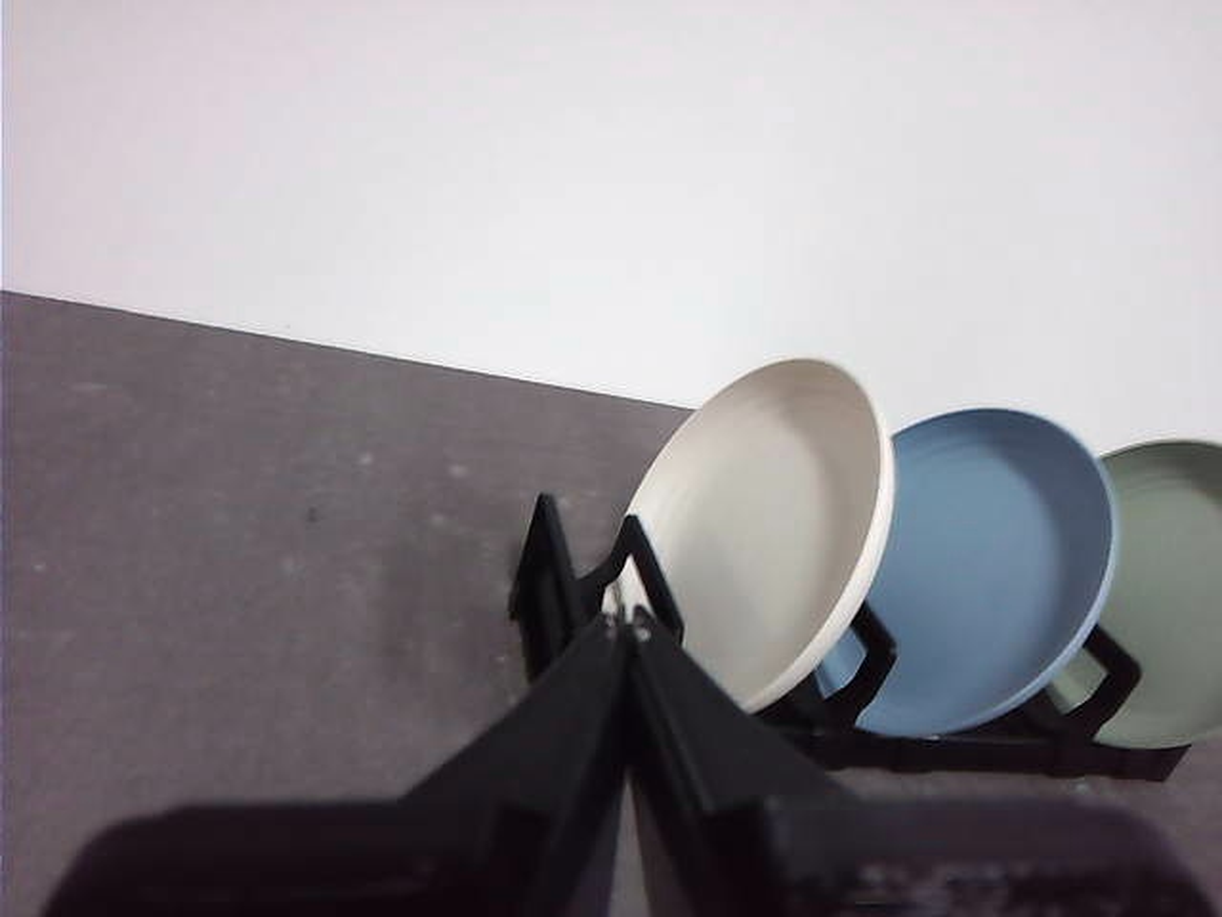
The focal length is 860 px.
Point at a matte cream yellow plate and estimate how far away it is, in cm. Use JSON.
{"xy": [774, 516], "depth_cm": 46.5}
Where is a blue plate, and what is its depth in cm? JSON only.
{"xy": [995, 564], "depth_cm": 47.8}
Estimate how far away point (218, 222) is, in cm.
70.6
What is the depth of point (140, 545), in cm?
46.5
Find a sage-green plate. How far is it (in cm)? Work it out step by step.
Pixel: (1175, 585)
Edge pixels: (1158, 442), (1158, 746)
Span in the image = 746 - 442 = 304 px
Real span ≈ 19.3 cm
Distance = focal length × real span / span in the image = 860 × 19.3 / 304 = 54.6 cm
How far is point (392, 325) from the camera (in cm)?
77.8
